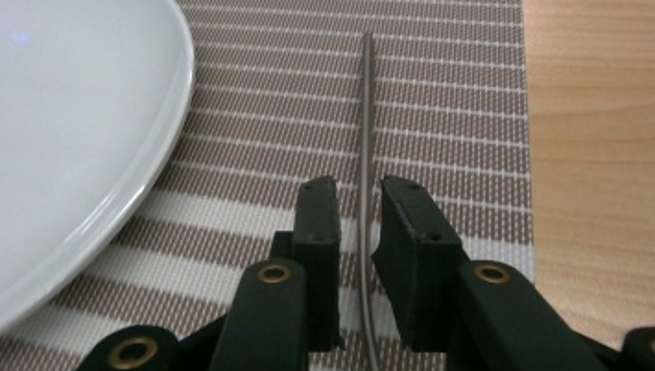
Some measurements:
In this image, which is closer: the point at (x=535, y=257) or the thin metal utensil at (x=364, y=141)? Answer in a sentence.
Between the point at (x=535, y=257) and the thin metal utensil at (x=364, y=141), the one that comes first in depth is the point at (x=535, y=257).
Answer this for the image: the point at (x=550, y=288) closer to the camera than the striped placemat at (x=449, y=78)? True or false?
True.
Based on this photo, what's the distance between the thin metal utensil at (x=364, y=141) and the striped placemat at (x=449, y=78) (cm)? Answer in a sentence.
The 3D distance between the thin metal utensil at (x=364, y=141) and the striped placemat at (x=449, y=78) comes to 4.6 cm.
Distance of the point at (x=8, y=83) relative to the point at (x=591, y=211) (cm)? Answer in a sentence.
The Euclidean distance from the point at (x=591, y=211) to the point at (x=8, y=83) measures 23.5 cm.
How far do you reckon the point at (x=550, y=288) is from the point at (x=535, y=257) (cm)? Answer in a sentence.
A string stretched from the point at (x=550, y=288) to the point at (x=535, y=257) would measure 1.0 cm.
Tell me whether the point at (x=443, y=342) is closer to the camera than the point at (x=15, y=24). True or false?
True.
